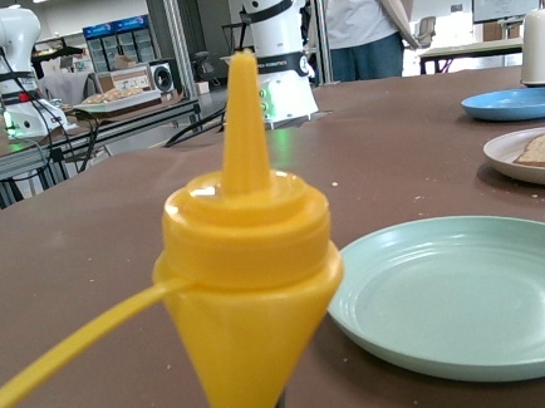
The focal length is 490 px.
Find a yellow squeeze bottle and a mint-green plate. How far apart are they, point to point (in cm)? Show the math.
Yellow squeeze bottle: at (251, 256), depth ≈ 9.8 cm
Mint-green plate: at (471, 298), depth ≈ 33.5 cm
Difference in the image plane ≈ 13.8 cm
Depth difference = 33.5 - 9.8 = 23.7 cm
Distance = √(difference in the image plane² + depth difference²) = √(13.8² + 23.7²) = 27.4 cm
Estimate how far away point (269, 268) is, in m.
0.10
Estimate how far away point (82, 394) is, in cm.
30.5
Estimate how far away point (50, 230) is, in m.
0.62
